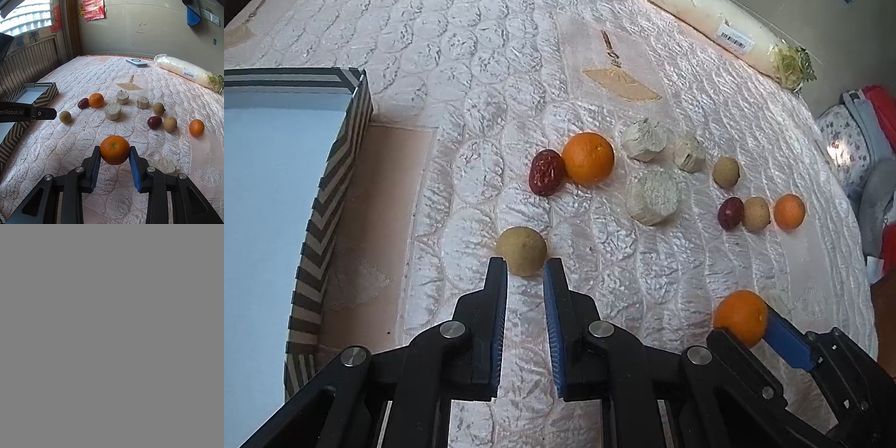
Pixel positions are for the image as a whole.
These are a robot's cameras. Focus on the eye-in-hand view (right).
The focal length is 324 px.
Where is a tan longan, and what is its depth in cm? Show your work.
Pixel: (520, 251)
Edges: (495, 252), (547, 252)
Size in pixels = 547 − 495 = 52 px
True size ≈ 2.6 cm
Distance from the camera = focal length × true size / size in pixels = 324 × 2.6 / 52 = 16.2 cm
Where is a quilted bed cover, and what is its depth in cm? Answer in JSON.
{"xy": [448, 59], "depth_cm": 22.9}
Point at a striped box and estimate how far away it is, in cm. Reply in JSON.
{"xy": [338, 159], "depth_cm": 13.6}
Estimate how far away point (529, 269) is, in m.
0.156
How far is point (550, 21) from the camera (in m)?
0.286
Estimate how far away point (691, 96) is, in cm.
28.1
